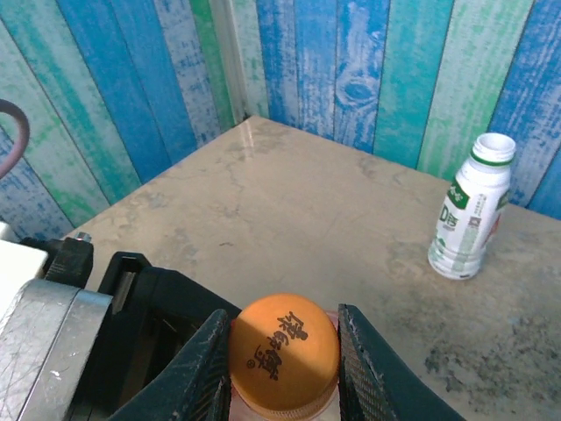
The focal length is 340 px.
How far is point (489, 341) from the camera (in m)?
0.399
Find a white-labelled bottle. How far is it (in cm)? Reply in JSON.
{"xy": [469, 215], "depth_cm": 38.3}
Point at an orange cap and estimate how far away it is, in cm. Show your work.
Position in the image: (283, 351)
Endpoints: (229, 356), (338, 356)
Span in pixels = 338 − 229 = 109 px
True span ≈ 2.7 cm
Depth = focal length × true span / span in pixels = 340 × 2.7 / 109 = 8.4 cm
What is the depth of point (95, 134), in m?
0.645
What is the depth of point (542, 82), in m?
0.456
